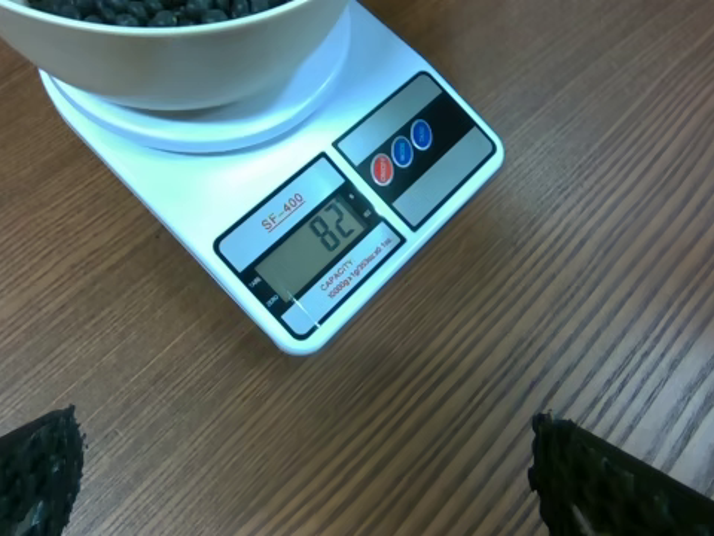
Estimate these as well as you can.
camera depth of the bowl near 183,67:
5.7 in
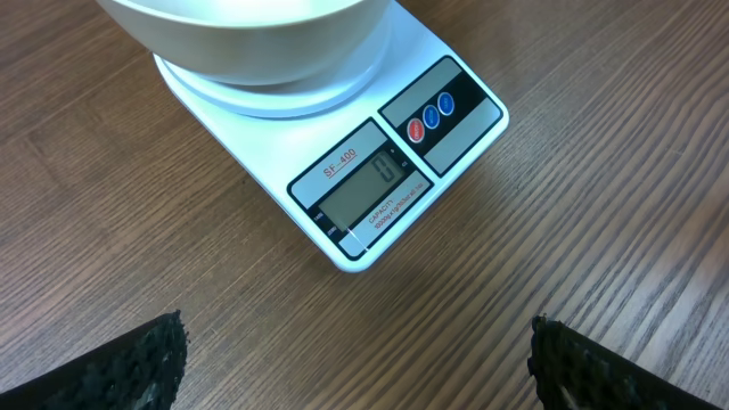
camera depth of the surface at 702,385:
8.7 in
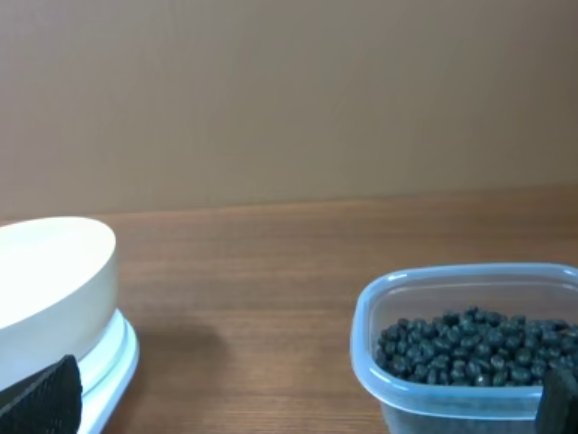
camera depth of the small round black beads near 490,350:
10.8 in
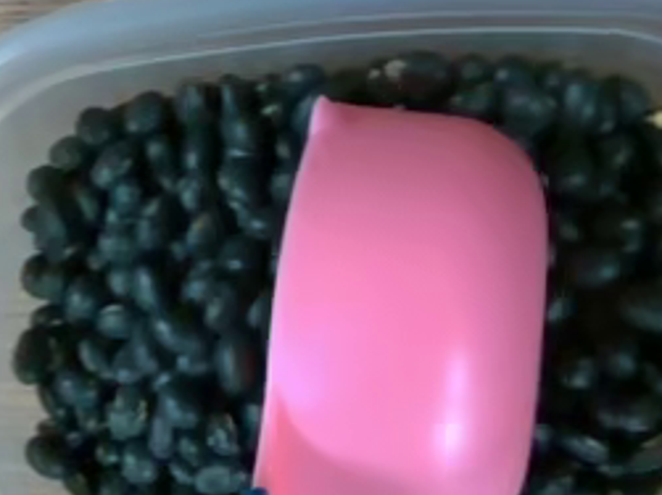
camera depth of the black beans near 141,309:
6.5 in
